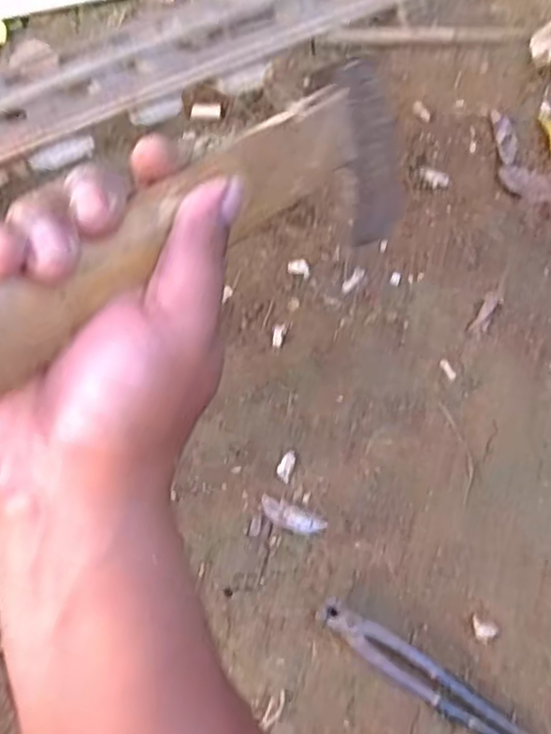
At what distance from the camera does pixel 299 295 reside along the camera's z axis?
2.638ft

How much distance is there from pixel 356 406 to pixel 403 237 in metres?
0.236

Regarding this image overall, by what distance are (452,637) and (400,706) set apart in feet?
0.258

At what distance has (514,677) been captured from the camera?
0.630 metres

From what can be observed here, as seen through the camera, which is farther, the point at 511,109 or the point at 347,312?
the point at 511,109

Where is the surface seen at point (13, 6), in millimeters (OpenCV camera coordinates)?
(-446, -615, 1097)

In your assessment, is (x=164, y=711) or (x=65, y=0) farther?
(x=65, y=0)

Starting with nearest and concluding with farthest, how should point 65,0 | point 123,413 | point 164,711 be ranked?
point 123,413 → point 164,711 → point 65,0

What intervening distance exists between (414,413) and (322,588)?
209 millimetres

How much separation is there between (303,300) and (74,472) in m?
0.612

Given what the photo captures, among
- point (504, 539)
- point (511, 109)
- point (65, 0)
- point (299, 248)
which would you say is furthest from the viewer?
point (65, 0)

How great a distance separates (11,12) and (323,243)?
714 millimetres

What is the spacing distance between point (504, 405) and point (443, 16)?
2.125 feet

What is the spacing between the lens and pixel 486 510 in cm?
69.7

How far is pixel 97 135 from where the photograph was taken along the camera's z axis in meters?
0.268

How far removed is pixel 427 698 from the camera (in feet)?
2.002

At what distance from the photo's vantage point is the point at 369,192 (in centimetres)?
33.2

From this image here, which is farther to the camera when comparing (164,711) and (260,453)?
(260,453)

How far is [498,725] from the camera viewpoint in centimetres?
59.9

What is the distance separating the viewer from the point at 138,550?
21.6 centimetres

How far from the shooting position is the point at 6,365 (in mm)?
200

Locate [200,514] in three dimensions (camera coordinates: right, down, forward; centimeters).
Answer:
(-7.8, 15.3, 70.2)

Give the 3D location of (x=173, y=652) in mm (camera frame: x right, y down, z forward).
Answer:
(-35, 96, 230)
